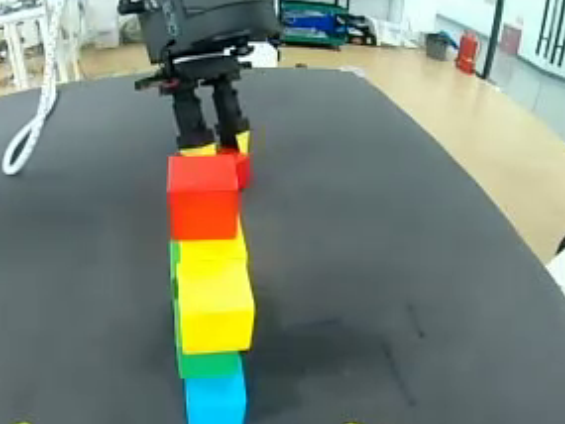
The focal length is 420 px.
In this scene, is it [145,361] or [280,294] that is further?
[280,294]

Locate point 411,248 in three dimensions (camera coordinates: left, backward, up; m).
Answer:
(-0.110, -0.345, -0.028)

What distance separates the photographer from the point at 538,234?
179.2 centimetres

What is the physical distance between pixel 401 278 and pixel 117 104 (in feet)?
1.42

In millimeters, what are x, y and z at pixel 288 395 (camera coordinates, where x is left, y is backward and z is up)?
(-6, -225, -104)

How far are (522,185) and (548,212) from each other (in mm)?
252

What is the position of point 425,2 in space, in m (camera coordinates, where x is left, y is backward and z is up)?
(-1.650, -4.059, 2.345)

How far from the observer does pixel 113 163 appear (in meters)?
0.41

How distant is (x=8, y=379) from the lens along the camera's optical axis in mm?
201

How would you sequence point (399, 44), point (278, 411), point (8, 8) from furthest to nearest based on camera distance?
point (399, 44) → point (8, 8) → point (278, 411)

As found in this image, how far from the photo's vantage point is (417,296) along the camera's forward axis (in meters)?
0.30

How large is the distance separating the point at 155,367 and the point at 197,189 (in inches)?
4.71

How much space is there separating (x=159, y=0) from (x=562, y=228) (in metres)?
2.24

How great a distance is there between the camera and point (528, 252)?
366 mm

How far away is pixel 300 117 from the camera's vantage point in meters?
0.53

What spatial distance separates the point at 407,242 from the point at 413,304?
0.07 metres

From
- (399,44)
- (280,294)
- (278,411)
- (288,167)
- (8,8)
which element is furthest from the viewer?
(399,44)

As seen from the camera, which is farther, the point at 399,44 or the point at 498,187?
the point at 399,44

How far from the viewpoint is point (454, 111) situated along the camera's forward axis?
288.2 cm

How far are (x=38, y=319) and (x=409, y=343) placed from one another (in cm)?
25.3

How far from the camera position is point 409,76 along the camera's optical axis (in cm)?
340.4

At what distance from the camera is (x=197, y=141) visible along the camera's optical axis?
1.148ft
